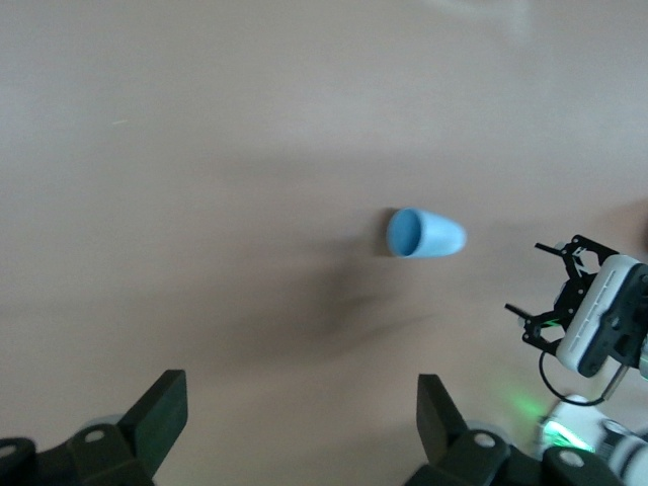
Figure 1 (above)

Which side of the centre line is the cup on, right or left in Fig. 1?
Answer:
right
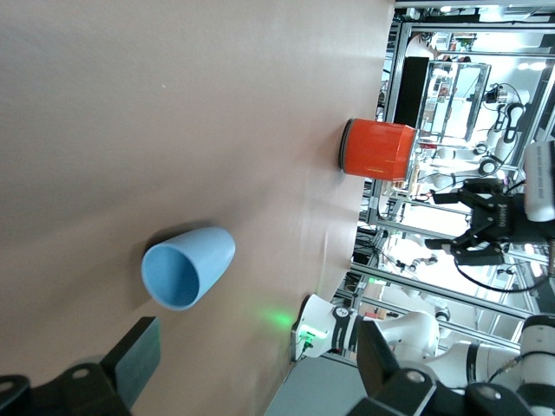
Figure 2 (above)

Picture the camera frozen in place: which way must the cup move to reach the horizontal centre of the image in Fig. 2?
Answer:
right
